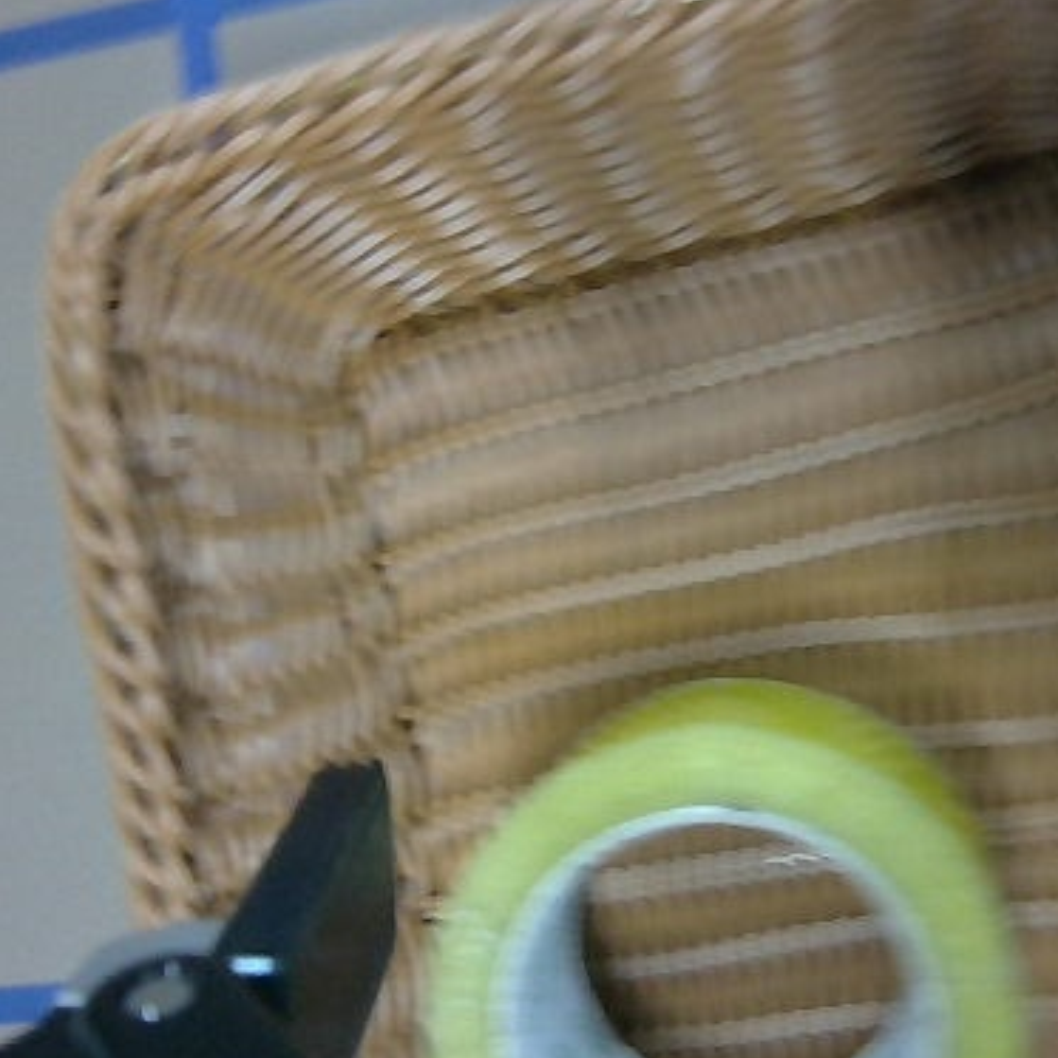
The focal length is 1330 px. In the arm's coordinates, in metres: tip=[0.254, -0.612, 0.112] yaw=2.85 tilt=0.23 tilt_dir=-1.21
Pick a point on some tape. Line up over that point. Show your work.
Tape: pixel (792, 761)
Spot straight below the gripper: (848, 627)
Error right in the picture ≈ -0.007 m
Error up in the picture ≈ -0.018 m
Picture right, in the arm's axes = (cos(yaw), sin(yaw)) = (cos(2.85), sin(2.85)) = (-0.958, 0.287)
Picture up, in the arm's axes = (-sin(yaw), cos(yaw)) = (-0.287, -0.958)
Move = error right × picture right + error up × picture up = -0.007 × (-0.958, 0.287) + (-0.018) × (-0.287, -0.958) = (0.012, 0.015) m
New position = tip + move = (0.254, -0.612) + (0.012, 0.015) = (0.266, -0.597) m
Distance to move = √(0.012² + 0.015²) = 0.019 m
Already lined up (within 0.02 m)? 0.019 < 0.02, so yes
